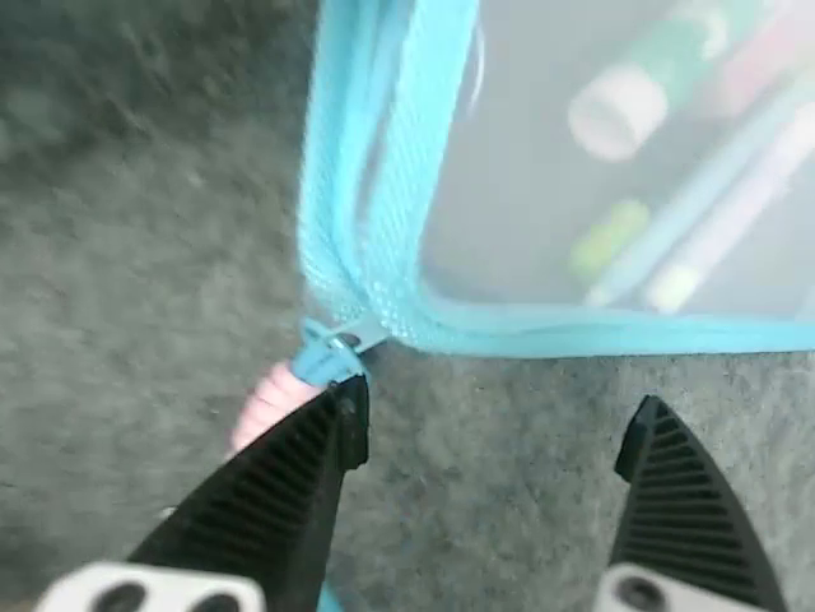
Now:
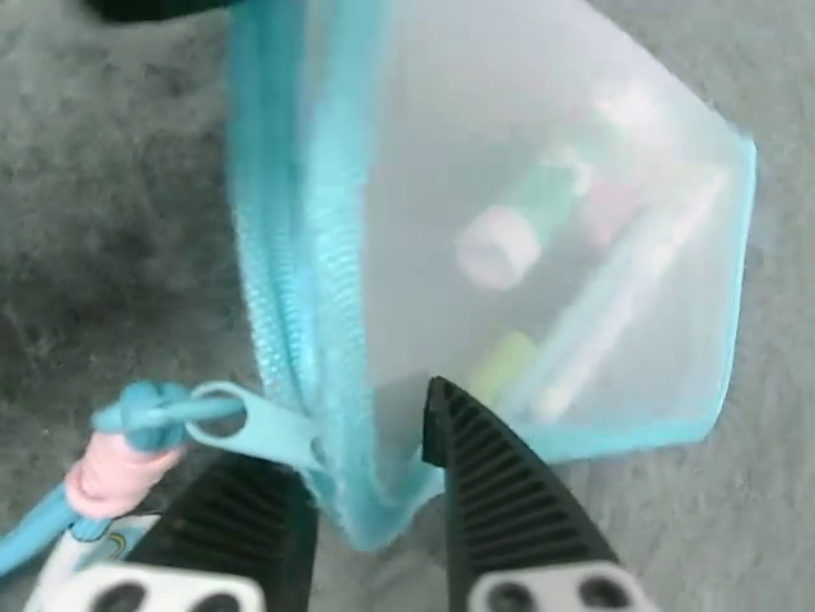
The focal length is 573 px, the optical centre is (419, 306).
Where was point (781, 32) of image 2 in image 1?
out of view
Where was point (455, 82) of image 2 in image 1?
out of view
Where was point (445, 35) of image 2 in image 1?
out of view
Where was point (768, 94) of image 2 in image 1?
out of view
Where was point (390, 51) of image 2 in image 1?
out of view
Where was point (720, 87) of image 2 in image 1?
out of view
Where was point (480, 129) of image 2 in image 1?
out of view
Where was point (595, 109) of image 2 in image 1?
out of view
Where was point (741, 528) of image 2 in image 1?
out of view
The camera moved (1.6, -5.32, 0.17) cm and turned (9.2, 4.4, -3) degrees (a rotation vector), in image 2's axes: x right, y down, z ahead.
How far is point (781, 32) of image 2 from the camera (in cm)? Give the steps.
Same point in image 1: out of view, so can't triangulate
Depth by eye ≈ 27.8 cm
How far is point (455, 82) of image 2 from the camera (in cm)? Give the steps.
Same point in image 1: out of view, so can't triangulate
Depth by eye ≈ 19.0 cm
